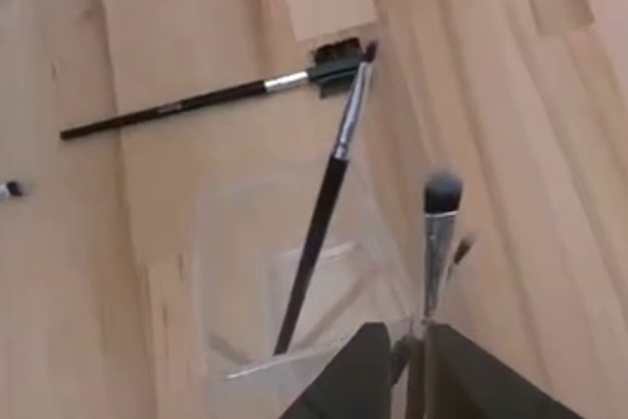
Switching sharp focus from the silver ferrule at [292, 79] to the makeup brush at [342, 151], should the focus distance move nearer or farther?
nearer

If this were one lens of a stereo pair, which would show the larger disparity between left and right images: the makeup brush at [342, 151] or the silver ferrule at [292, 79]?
the makeup brush

